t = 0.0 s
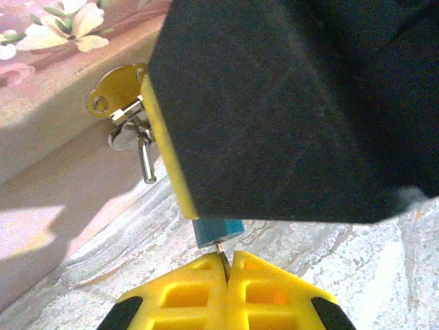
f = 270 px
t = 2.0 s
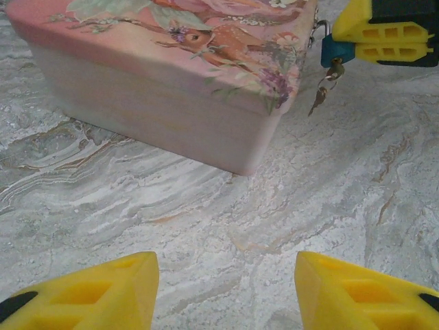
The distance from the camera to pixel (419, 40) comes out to 17.1 cm.
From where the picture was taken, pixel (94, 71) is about 16.7 cm away.
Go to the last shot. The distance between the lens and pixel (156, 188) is 20.0 cm.
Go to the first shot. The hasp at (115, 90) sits 8.3 cm from the camera.
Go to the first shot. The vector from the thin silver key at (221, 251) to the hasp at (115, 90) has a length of 6.1 cm.
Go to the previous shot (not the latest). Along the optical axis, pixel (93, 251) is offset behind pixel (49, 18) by 4.9 cm.
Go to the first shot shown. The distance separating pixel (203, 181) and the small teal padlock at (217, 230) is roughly 3.8 cm.
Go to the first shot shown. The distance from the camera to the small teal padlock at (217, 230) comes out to 8.3 cm.
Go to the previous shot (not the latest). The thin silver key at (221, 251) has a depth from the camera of 8.9 cm.
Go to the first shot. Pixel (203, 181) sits 4.9 cm from the camera.
